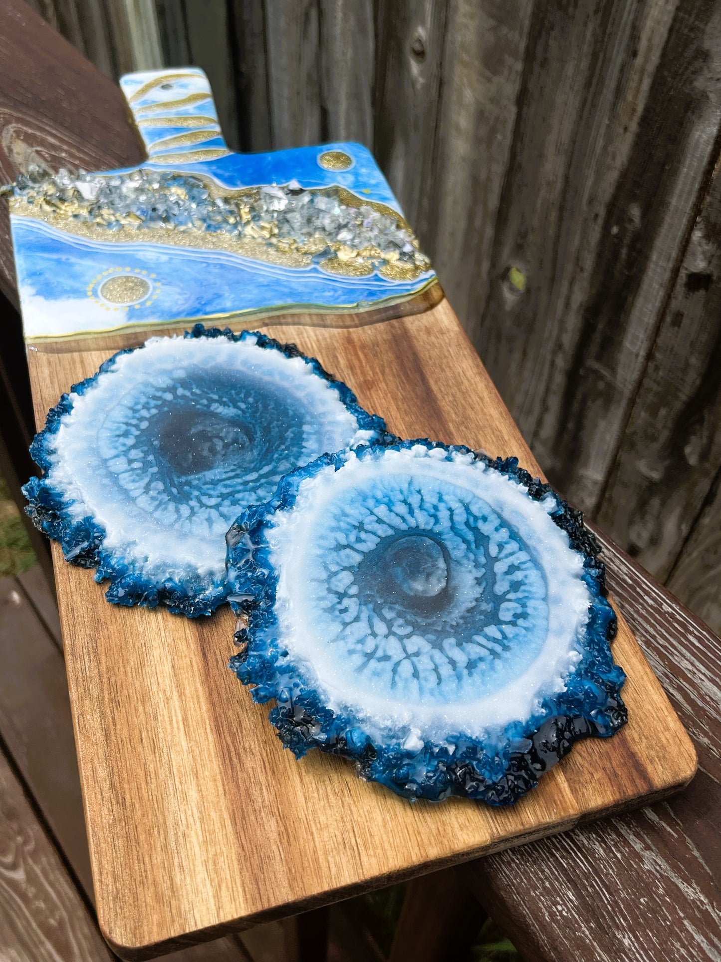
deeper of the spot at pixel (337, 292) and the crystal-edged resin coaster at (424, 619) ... the spot at pixel (337, 292)
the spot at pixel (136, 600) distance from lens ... 316 millimetres
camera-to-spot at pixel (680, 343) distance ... 445 millimetres
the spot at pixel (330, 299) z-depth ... 393 millimetres
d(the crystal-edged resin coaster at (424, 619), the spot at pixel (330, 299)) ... 132 millimetres
